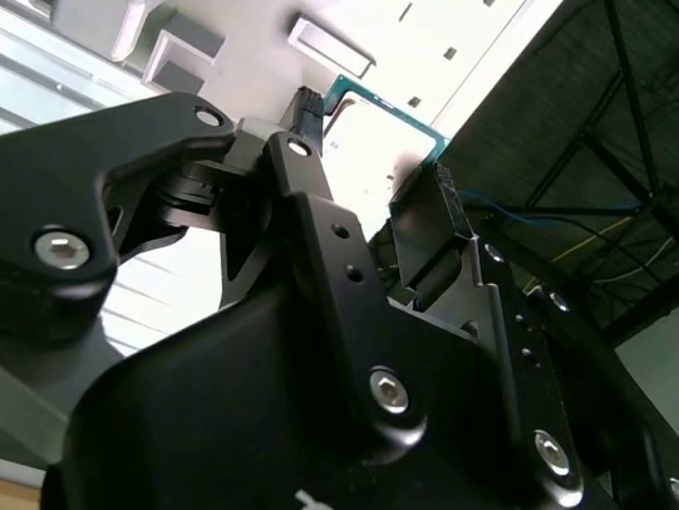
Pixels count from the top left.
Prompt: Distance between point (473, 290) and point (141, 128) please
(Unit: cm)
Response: 7.8 cm

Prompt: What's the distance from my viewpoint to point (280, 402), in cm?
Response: 6.7 cm

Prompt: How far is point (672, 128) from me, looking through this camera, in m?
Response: 1.272 m

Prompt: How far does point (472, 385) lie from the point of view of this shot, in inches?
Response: 3.5 in

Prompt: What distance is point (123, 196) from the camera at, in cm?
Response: 8.7 cm

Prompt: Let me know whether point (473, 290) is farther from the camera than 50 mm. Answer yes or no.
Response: yes

